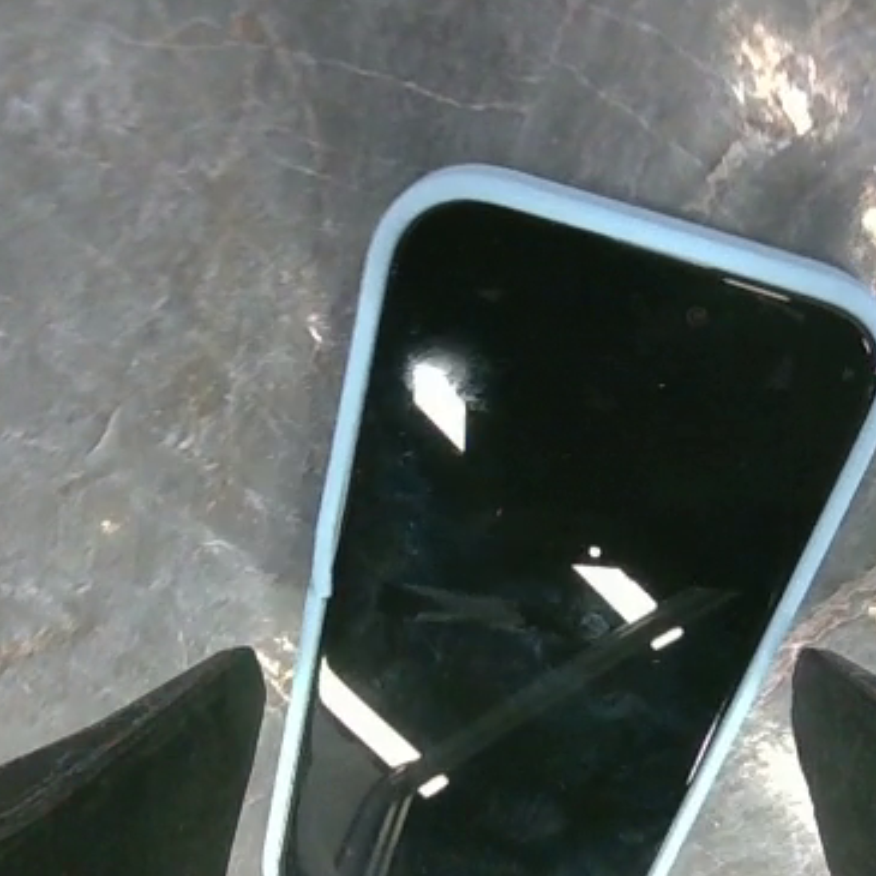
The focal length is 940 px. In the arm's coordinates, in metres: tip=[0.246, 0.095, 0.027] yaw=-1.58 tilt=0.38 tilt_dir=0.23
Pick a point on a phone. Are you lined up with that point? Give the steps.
Phone: pixel (579, 572)
Where the gripper would land: (530, 641)
Error right in the picture: about 0.008 m
Error up in the picture: about 0.014 m
Picture right, in the arm's axes = (cos(yaw), sin(yaw)) = (cos(-1.58), sin(-1.58)) = (-0.009, -1.000)
Picture up, in the arm's axes = (-sin(yaw), cos(yaw)) = (1.000, -0.009)
Move = error right * picture right + error up * picture up = 0.008 * (-0.009, -1.000) + 0.014 * (1.000, -0.009) = (0.014, -0.008) m
Goal = tip + move = (0.246, 0.095) + (0.014, -0.008) = (0.260, 0.087) m
Length of the move = sqrt(0.014^2 + (-0.008)^2) = 0.016 m
Lined up (within 0.02 m)? 0.016 < 0.02, so yes
